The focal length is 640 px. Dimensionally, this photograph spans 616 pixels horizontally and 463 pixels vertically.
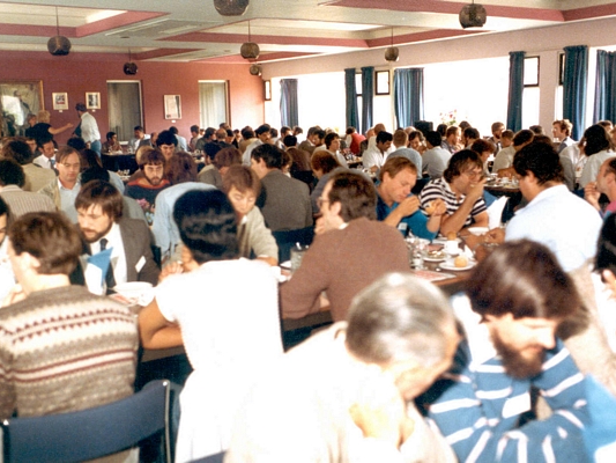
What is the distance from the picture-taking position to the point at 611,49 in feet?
35.1

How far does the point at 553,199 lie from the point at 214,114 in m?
15.6

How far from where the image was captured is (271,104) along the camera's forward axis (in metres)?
18.4

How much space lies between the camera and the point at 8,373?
1741mm

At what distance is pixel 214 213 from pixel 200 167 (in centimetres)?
833

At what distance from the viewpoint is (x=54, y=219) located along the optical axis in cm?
203

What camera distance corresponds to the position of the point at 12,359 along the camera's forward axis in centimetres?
171

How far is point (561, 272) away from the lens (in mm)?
1651

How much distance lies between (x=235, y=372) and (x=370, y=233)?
0.77 m

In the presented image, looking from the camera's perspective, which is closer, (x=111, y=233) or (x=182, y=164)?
(x=111, y=233)

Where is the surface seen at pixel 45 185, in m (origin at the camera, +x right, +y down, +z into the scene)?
(-2.20, -0.38, 5.34)

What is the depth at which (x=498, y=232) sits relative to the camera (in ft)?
12.1

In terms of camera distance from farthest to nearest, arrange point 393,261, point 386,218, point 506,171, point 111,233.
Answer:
1. point 506,171
2. point 386,218
3. point 111,233
4. point 393,261

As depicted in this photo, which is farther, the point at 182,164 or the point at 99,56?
the point at 99,56

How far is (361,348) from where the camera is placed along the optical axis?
1214 millimetres

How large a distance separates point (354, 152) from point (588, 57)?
4.15 m

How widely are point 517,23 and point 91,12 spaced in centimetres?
682

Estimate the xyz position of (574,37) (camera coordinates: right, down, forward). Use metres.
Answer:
(4.39, -3.18, 10.64)

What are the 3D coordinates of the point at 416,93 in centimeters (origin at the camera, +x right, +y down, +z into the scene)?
(234, -298, 1392)

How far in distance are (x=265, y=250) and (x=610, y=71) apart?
9.05 metres

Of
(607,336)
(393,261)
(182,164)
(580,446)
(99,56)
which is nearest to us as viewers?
(580,446)

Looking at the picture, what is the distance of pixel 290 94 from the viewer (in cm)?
1753
